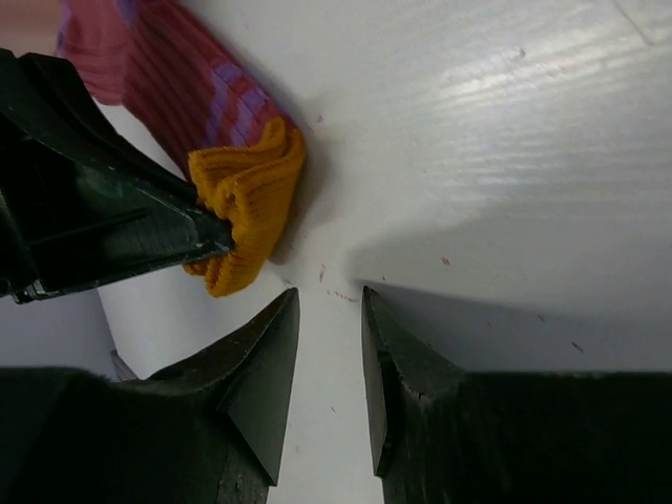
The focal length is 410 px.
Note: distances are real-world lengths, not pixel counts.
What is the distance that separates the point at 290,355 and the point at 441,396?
0.090m

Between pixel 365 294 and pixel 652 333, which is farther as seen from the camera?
pixel 365 294

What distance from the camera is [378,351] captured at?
3.56 inches

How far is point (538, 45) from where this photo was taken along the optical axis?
8.7 centimetres

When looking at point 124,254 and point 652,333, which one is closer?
point 652,333

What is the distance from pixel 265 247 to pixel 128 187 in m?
0.059

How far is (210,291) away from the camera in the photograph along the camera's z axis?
17.8cm

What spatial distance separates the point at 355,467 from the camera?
19.3 centimetres

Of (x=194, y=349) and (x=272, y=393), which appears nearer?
(x=272, y=393)

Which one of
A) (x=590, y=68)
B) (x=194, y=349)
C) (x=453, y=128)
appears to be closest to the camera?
(x=590, y=68)

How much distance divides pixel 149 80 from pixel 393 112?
0.493 feet

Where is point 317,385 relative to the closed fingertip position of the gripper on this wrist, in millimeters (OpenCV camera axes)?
(-8, 47, 49)

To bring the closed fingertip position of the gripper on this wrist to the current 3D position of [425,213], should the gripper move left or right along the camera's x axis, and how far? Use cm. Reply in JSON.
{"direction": "right", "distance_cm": 2.9}

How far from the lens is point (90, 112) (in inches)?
7.20

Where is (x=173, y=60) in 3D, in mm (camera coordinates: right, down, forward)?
(-80, -88, 191)

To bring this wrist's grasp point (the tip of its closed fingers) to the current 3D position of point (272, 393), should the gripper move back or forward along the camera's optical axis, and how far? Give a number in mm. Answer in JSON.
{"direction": "back", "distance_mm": 53}

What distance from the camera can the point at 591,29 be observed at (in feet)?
0.260

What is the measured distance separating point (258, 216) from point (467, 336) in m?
0.084

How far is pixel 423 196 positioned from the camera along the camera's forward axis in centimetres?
12.1

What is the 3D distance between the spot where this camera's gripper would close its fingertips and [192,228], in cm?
6.3

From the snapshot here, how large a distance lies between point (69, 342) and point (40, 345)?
0.039 metres

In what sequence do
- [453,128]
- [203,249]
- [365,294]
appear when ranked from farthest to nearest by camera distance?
[203,249] > [365,294] > [453,128]

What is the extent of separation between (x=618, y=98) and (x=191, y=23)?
17.1 centimetres

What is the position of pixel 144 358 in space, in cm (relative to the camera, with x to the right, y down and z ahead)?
(-25.0, 13.6, 51.2)

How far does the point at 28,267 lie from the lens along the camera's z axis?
6.48 inches

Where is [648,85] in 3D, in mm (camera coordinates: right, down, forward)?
(56, -30, 75)

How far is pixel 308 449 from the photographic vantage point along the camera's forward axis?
0.226 m
